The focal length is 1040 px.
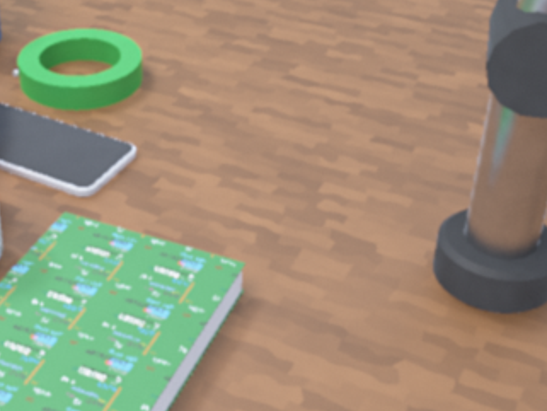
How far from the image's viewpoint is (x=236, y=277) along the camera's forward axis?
2.281 feet

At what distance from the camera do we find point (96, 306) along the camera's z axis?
2.175 ft

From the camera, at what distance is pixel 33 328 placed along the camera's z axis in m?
0.642

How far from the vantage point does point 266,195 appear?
32.14 inches

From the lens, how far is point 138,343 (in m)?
0.638

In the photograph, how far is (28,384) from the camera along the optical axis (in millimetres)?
603

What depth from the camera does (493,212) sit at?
0.694m

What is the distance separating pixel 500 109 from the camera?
0.658 meters
